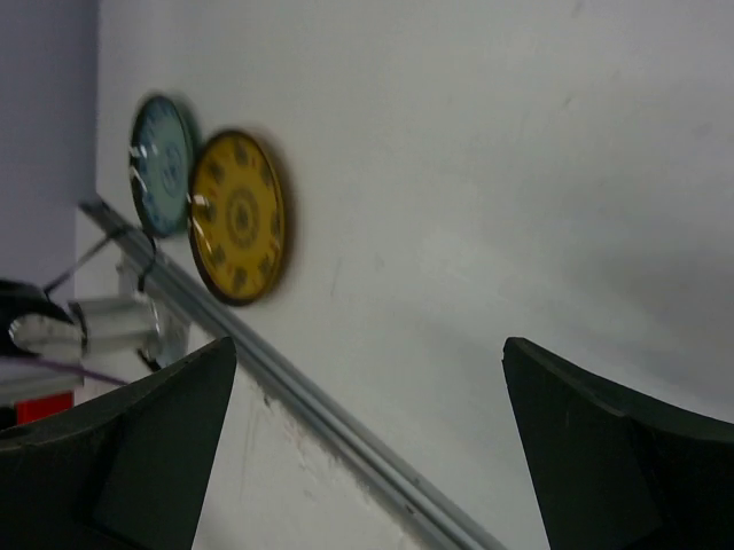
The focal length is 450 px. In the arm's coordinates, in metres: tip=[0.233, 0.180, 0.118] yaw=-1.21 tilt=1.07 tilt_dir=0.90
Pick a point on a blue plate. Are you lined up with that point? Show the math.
Blue plate: pixel (162, 140)
Going straight down, the gripper lands at: (515, 323)
Error right in the image ≈ -0.382 m
Error up in the image ≈ 0.176 m
Image right, in the arm's axes = (cos(yaw), sin(yaw)) = (cos(-1.21), sin(-1.21)) = (0.353, -0.936)
Image up, in the arm's axes = (-sin(yaw), cos(yaw)) = (0.936, 0.353)
Move = error right · image right + error up · image up = -0.382 · (0.353, -0.936) + 0.176 · (0.936, 0.353) = (0.030, 0.420) m
Target = tip + move = (0.233, 0.180) + (0.030, 0.420) = (0.263, 0.600) m
Distance to move = √(0.030² + 0.420²) = 0.421 m
Lined up (within 0.02 m)? 0.421 ≥ 0.02, so no
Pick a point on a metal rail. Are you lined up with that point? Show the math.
Metal rail: pixel (434, 518)
Going straight down, the gripper lands at: (515, 323)
Error right in the image ≈ -0.061 m
Error up in the image ≈ -0.125 m
Image right, in the arm's axes = (cos(yaw), sin(yaw)) = (cos(-1.21), sin(-1.21)) = (0.353, -0.936)
Image up, in the arm's axes = (-sin(yaw), cos(yaw)) = (0.936, 0.353)
Move = error right · image right + error up · image up = -0.061 · (0.353, -0.936) + (-0.125) · (0.936, 0.353) = (-0.139, 0.013) m
Target = tip + move = (0.233, 0.180) + (-0.139, 0.013) = (0.094, 0.193) m
Distance to move = √((-0.139)² + 0.013²) = 0.140 m
Lined up (within 0.02 m)? 0.140 ≥ 0.02, so no
